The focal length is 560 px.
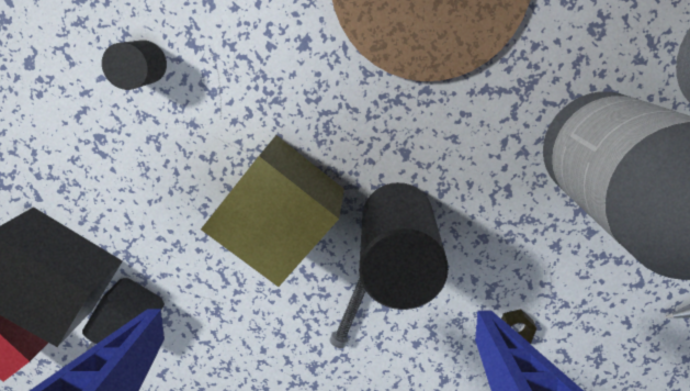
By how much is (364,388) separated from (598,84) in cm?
19.5

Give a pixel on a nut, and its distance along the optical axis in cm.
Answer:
[521,319], 27.8 cm

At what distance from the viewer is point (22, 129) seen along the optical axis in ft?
0.89

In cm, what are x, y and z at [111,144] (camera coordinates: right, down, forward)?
(-11.2, -2.4, 27.0)

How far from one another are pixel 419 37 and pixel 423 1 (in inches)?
0.59

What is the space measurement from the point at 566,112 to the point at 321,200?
116 mm

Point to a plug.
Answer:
(119, 309)

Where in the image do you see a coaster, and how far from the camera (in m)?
[430,0], 0.238 m

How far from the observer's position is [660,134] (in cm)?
17.7

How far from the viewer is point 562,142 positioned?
9.26 inches

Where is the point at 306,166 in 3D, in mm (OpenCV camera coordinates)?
(-18, -13, 258)

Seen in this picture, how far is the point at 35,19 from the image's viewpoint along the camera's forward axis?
0.25m

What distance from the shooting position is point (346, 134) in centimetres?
26.2

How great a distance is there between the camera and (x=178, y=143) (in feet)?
0.88

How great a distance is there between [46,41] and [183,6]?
2.60 inches

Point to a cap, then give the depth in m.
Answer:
(133,64), 0.235 m

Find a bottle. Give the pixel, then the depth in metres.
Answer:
(688,198), 0.157 metres

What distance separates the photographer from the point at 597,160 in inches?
7.83

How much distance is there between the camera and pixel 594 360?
29.3 cm

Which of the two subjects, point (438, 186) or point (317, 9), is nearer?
point (317, 9)

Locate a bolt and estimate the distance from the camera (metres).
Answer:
(348, 317), 0.285 metres
